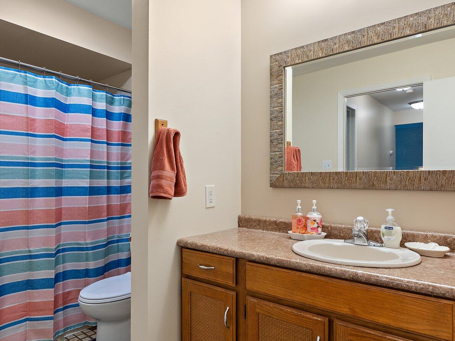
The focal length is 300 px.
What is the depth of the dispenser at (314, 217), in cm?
160.6
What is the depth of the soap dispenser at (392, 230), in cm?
133.9
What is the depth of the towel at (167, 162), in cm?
140.9
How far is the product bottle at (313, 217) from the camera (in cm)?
160.6
